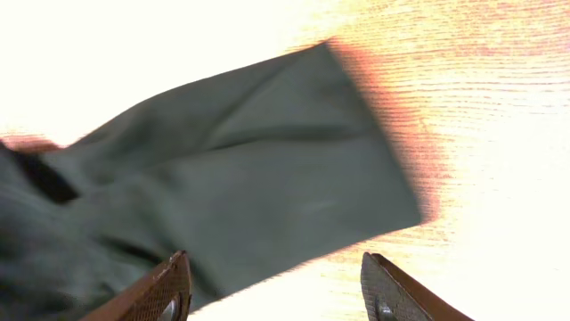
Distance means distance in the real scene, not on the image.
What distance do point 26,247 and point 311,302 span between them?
0.918 feet

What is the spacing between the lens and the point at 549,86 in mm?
159

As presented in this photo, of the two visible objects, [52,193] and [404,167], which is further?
[52,193]

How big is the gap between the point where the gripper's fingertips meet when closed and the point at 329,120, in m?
0.119

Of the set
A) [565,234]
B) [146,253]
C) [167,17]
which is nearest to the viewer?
[565,234]

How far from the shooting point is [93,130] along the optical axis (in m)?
0.245

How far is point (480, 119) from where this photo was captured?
16.9 cm

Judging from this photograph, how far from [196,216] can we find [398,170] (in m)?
0.153

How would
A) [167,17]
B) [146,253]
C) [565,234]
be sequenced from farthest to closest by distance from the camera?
1. [146,253]
2. [167,17]
3. [565,234]

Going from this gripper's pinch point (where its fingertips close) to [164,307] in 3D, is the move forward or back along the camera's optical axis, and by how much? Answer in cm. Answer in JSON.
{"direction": "back", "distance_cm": 2.2}

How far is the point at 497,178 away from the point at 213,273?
0.688ft

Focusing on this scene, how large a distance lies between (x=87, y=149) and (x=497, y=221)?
308 millimetres

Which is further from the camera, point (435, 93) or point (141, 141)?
point (141, 141)

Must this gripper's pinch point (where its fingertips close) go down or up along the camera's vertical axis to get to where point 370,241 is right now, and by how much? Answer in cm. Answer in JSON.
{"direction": "down", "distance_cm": 2.1}

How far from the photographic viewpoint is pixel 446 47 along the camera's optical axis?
16.9cm

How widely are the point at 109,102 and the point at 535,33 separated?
293mm

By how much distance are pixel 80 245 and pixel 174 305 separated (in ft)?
0.791

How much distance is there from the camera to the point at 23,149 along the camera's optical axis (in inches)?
10.62

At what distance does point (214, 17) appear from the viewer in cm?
20.3

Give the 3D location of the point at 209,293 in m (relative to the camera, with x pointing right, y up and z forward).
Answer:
(-0.059, -0.110, 0.236)

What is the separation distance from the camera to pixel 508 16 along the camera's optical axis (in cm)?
15.9

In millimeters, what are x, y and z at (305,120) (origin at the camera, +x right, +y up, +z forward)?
(15, 26, 196)

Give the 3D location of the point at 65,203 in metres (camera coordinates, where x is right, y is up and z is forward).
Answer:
(-0.196, -0.040, 0.259)

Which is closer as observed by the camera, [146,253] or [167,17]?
[167,17]

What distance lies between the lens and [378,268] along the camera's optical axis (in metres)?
0.081

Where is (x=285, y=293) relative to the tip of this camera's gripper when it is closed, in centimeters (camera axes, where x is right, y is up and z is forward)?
(0.3, -6.7, 12.4)

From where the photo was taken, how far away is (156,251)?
0.242 m
